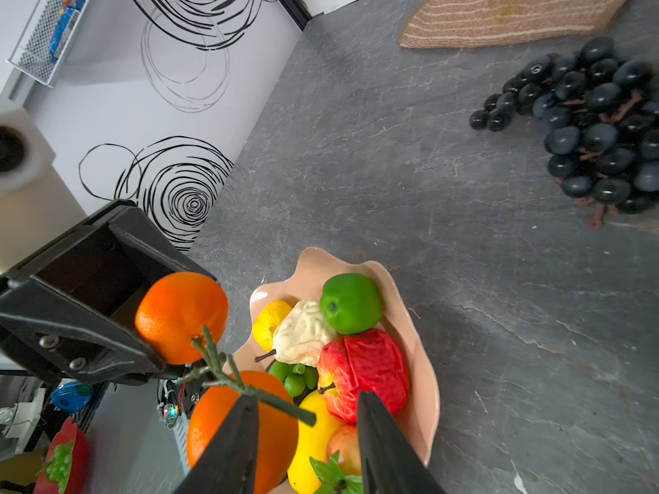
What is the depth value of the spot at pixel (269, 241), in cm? 48.4
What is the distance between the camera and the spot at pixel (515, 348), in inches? 9.2
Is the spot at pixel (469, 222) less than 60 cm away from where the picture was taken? Yes
